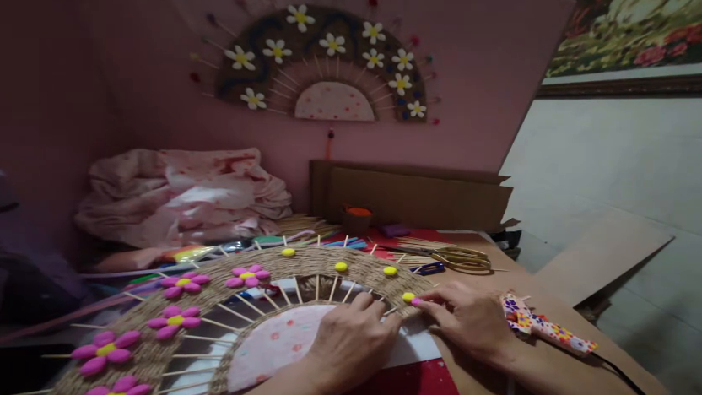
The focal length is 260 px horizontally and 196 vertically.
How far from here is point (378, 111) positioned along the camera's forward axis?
0.57 m

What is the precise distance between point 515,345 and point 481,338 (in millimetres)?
38

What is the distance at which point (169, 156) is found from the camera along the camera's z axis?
49.7 centimetres

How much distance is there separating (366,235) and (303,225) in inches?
5.52

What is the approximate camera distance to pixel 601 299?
995mm

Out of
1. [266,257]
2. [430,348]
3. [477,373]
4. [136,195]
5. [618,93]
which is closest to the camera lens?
[477,373]

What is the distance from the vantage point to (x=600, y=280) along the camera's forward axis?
99.8 centimetres

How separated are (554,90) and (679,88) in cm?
58.6

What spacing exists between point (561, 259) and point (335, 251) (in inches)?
57.18

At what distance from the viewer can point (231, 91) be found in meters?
0.52

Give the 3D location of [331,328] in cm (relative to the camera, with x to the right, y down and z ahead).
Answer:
(-2.0, 17.1, 23.8)

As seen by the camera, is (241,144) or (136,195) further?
(241,144)

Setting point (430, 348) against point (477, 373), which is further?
point (430, 348)

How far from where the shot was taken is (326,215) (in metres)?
0.66

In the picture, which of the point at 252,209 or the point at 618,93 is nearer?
the point at 252,209

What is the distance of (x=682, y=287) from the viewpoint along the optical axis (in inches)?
30.28

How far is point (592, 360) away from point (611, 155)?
4.548ft

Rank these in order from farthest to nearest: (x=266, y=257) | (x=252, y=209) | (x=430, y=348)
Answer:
(x=252, y=209) → (x=266, y=257) → (x=430, y=348)

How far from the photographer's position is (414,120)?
22.98 inches

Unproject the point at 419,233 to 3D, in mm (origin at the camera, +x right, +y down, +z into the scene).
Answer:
(163, 115, 604)

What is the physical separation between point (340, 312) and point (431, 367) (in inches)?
5.59

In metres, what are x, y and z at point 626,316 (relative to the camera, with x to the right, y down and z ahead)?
(1.245, 0.701, 0.899)

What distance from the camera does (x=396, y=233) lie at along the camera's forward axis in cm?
59.4
